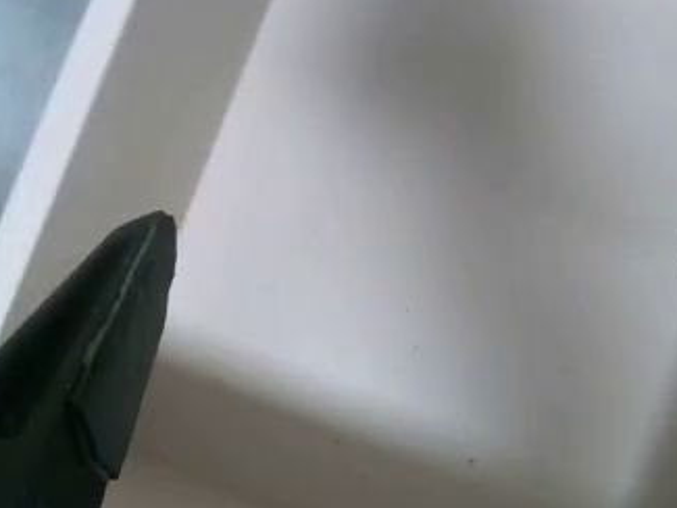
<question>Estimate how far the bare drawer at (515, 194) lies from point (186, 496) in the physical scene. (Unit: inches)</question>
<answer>10.1 in</answer>
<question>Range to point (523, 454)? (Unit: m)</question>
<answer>0.385 m</answer>
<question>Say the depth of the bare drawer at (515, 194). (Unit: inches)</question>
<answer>15.7 in</answer>
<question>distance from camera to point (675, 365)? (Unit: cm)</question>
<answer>37.7 cm</answer>
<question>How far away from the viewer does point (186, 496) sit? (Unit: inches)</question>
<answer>15.2 in</answer>
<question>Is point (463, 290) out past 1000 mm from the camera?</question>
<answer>no</answer>
